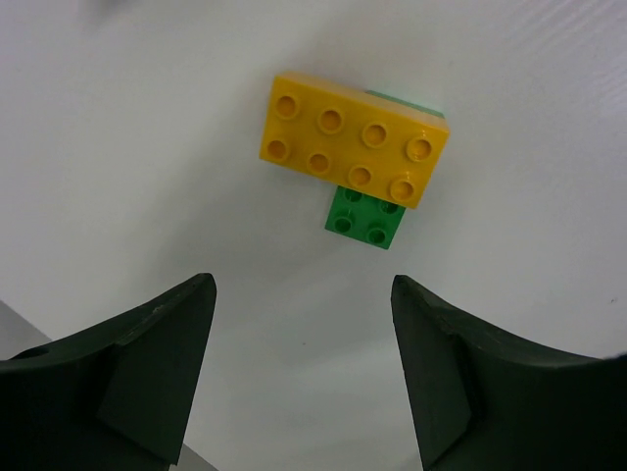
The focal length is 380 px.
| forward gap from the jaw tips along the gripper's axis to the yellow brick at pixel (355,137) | 0.03 metres |
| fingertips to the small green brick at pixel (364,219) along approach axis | 0.03 metres |
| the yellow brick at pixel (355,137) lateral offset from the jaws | right by 0.02 metres |
